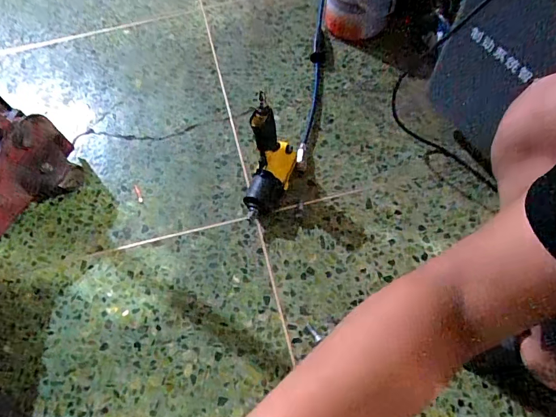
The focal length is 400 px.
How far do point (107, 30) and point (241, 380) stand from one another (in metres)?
0.908

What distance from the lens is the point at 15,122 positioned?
2.335ft

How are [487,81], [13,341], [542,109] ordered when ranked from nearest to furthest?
[542,109] < [13,341] < [487,81]

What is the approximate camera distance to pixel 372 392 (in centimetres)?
31.0

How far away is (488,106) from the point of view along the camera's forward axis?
2.821 feet

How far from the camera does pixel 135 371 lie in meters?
0.671

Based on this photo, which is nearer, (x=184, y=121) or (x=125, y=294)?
(x=125, y=294)

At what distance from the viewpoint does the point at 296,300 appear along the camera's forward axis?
0.722 metres

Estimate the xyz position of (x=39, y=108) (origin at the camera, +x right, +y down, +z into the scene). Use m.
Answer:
(-0.569, -0.239, 0.927)

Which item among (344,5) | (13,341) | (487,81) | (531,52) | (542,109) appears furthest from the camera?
(344,5)

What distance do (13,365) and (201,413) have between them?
0.340 m

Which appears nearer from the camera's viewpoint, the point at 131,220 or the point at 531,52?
the point at 531,52

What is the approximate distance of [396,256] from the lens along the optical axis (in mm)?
757

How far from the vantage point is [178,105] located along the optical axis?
91.8 centimetres

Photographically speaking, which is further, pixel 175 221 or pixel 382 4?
pixel 382 4

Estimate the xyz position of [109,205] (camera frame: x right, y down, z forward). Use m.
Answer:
(-0.348, -0.005, 0.806)

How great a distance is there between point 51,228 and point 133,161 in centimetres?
21.4

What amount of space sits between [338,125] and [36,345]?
743mm

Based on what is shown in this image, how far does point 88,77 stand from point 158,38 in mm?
205

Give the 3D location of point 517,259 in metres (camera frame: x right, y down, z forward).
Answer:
(0.190, 0.041, 0.327)

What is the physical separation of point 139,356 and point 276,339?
0.239m

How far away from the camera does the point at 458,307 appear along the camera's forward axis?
33.9 cm

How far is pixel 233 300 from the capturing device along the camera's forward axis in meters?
0.727
